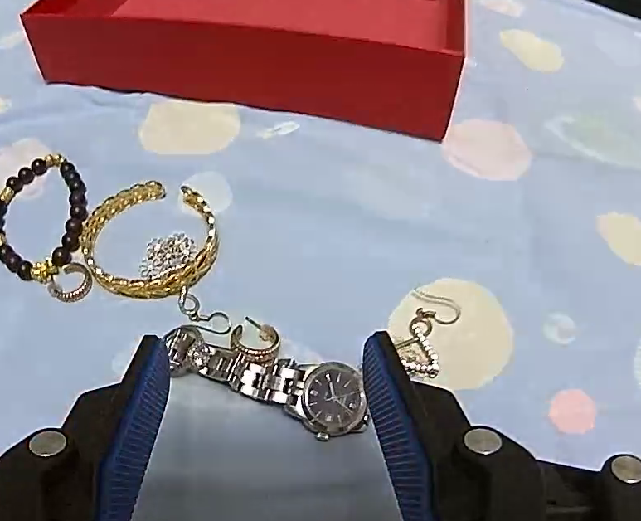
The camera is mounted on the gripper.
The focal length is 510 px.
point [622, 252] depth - 206 mm
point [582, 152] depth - 243 mm
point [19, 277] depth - 190 mm
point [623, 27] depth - 329 mm
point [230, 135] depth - 242 mm
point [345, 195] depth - 222 mm
